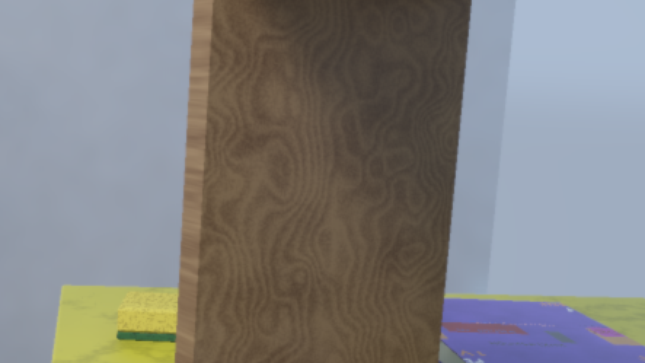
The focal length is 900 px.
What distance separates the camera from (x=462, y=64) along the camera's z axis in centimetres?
47.8

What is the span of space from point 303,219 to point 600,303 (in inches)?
24.55

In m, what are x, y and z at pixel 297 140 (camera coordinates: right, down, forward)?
(-0.011, -0.019, 0.417)

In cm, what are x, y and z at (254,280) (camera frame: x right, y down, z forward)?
(-3.1, 4.5, 41.0)

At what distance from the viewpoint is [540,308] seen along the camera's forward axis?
80.9 centimetres

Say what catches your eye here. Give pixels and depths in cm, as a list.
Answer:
- book (545, 353): 63.8 cm

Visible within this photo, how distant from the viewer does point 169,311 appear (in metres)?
0.67

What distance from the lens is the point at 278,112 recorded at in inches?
16.11

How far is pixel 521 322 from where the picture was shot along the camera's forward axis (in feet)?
2.42

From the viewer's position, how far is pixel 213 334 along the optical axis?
0.40 meters

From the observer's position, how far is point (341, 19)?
42.6 cm

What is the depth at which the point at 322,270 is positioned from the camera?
0.43 meters
